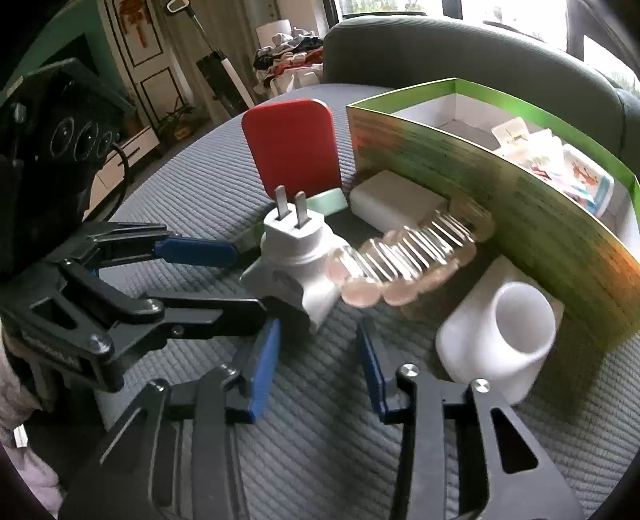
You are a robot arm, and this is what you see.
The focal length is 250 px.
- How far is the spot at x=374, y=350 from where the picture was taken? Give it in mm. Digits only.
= 90
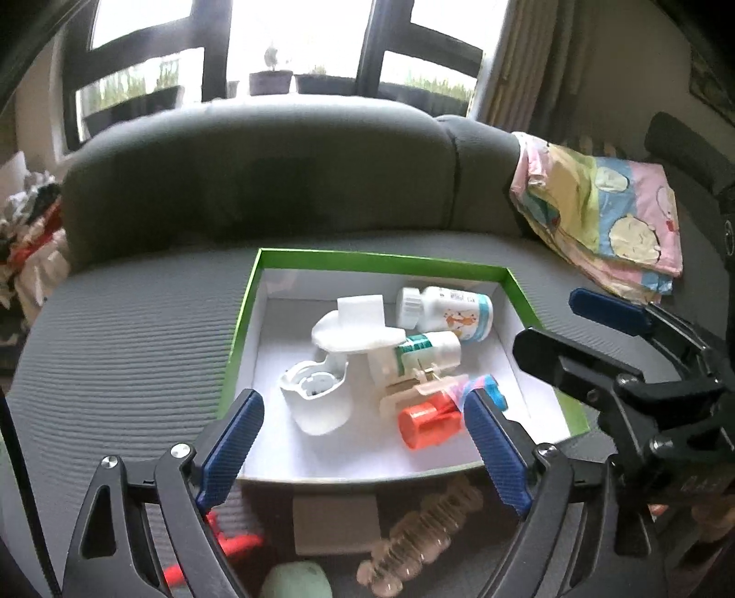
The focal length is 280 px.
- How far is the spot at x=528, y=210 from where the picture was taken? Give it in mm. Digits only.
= 497
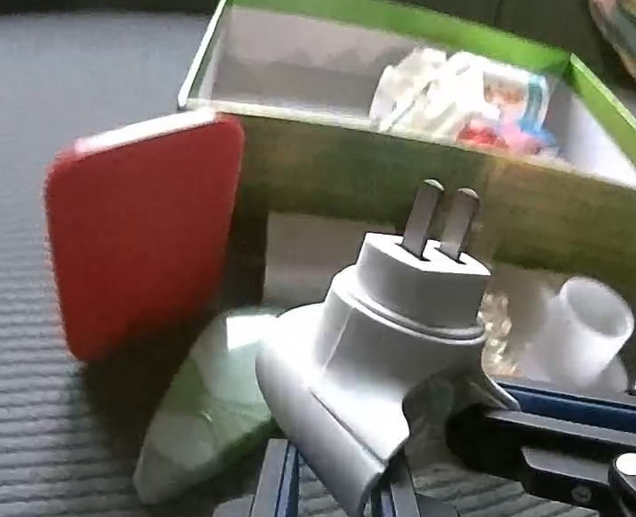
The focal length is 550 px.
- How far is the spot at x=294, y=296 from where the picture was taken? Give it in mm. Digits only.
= 221
